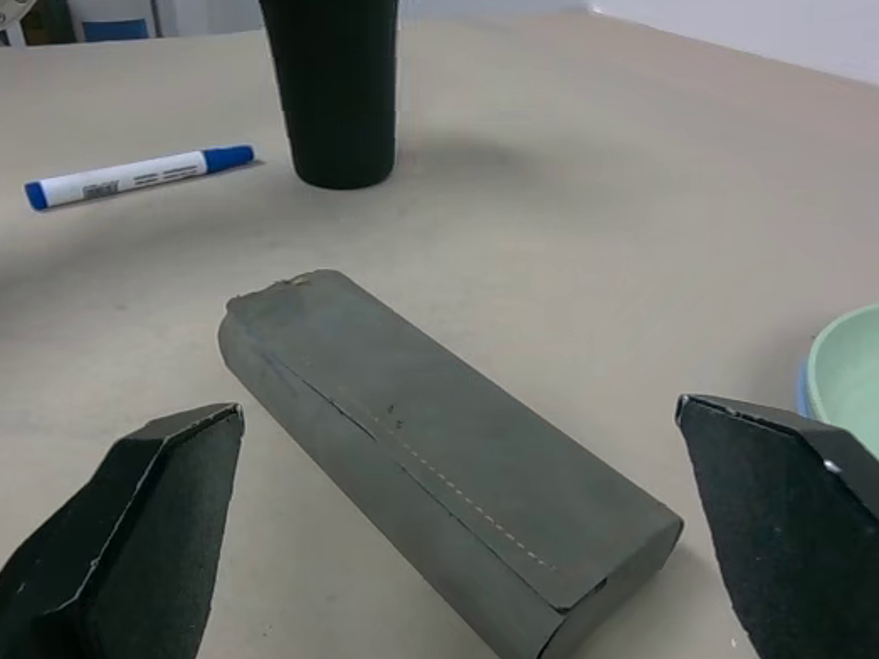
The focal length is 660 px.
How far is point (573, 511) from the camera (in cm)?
16.2
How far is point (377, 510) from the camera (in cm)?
18.4
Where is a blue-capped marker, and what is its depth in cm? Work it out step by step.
Position in the image: (100, 184)
Endpoints: (27, 198), (252, 152)
Size in pixels = √((252 - 27)² + (198 - 152)²) = 230 px
Real size ≈ 12.4 cm
Distance = focal length × real size / size in pixels = 660 × 12.4 / 230 = 35.6 cm
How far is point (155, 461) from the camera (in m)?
0.074
